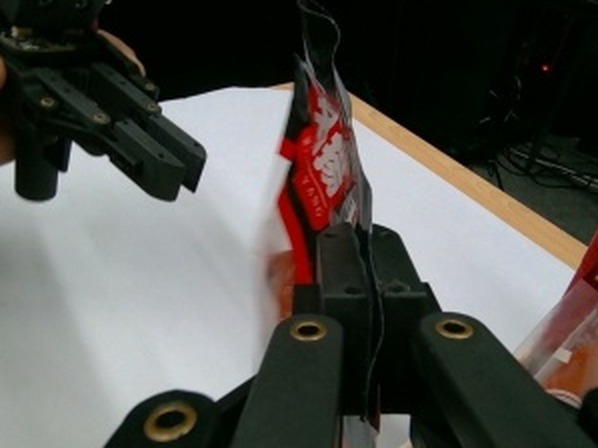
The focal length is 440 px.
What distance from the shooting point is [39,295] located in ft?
1.17

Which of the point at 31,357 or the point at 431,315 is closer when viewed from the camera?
the point at 431,315

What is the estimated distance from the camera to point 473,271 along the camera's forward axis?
40.3 centimetres

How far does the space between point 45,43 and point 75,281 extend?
0.677 feet

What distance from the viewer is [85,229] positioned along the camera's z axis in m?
0.42

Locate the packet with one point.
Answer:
[321, 159]

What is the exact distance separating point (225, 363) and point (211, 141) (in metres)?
0.31

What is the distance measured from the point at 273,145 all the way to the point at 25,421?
0.38 m

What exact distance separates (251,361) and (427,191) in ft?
0.95

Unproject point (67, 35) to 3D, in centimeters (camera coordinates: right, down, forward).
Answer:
(-12.4, -10.1, 23.9)

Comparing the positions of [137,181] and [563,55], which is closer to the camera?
[137,181]

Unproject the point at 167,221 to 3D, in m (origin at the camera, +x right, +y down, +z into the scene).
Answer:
(-0.128, -0.003, 0.431)

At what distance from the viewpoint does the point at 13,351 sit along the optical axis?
0.32 meters

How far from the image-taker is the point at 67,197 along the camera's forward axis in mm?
449

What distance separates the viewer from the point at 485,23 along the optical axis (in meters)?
1.46

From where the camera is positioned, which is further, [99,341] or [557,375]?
[99,341]

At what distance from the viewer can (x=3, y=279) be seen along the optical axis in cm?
36.7

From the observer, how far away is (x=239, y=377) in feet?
1.02
